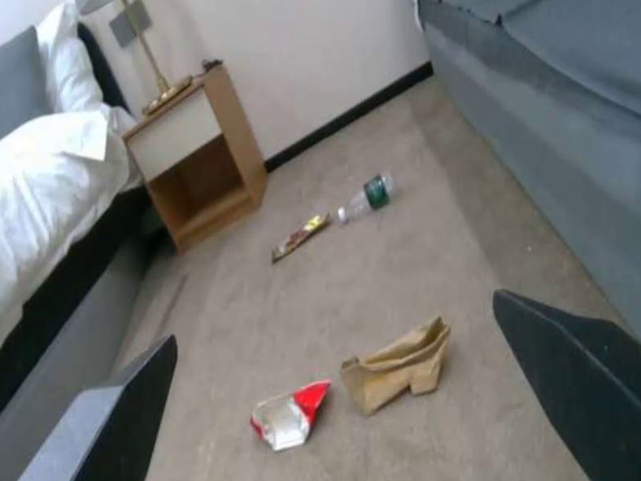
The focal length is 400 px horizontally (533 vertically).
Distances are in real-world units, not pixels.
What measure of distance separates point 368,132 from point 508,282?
0.997 m

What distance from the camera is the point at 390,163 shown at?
1.328 m

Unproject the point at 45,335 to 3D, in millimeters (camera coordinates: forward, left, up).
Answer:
(1073, 763, -198)

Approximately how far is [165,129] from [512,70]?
1278 millimetres

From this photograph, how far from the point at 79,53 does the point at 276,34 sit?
2.725 feet

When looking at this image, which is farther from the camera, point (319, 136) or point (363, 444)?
point (319, 136)

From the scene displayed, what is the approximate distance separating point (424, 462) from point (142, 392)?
1.778 feet

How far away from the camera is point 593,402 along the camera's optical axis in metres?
0.087

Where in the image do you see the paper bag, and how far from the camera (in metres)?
(397, 366), 0.662 metres

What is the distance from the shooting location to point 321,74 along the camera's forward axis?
1.764 meters

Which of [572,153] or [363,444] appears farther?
[363,444]

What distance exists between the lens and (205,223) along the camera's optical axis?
1.675 meters

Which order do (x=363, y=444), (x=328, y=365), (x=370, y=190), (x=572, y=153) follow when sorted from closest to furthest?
1. (x=572, y=153)
2. (x=363, y=444)
3. (x=328, y=365)
4. (x=370, y=190)

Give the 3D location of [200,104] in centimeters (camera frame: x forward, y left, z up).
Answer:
(149.5, 45.1, 38.2)

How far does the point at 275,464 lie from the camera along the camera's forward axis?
0.683 metres

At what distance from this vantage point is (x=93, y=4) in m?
1.422

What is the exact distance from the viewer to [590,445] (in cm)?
9.0

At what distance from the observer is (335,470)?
622mm
